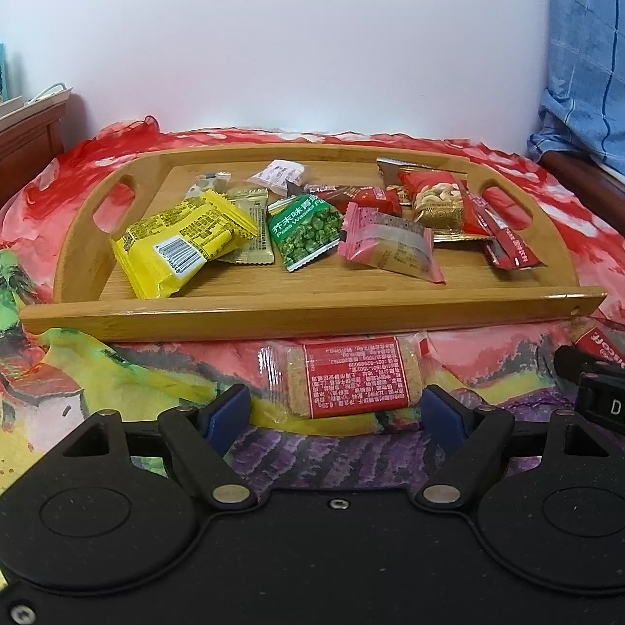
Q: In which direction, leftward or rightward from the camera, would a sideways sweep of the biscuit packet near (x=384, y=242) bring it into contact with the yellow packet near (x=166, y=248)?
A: leftward
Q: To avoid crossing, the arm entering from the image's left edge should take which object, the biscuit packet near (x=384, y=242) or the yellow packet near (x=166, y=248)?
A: the yellow packet
